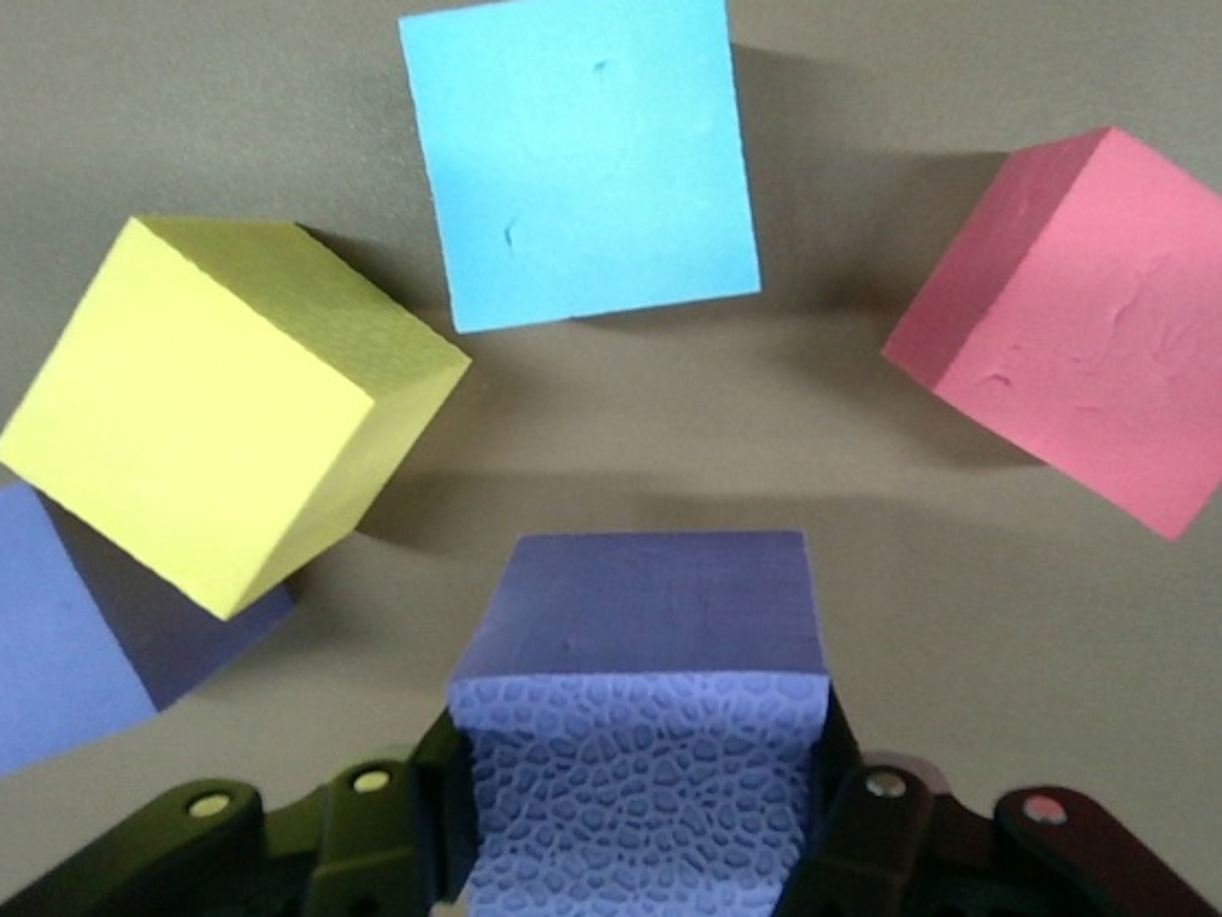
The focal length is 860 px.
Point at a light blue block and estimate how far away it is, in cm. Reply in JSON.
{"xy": [576, 108], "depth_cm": 15.9}
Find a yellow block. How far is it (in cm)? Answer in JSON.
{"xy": [229, 394], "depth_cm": 17.1}
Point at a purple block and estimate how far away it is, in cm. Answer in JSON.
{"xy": [640, 685], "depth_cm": 13.0}
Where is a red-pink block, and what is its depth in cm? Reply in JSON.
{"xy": [1115, 317], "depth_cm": 16.3}
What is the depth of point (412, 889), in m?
0.09
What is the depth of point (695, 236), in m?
0.16
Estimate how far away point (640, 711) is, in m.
0.13
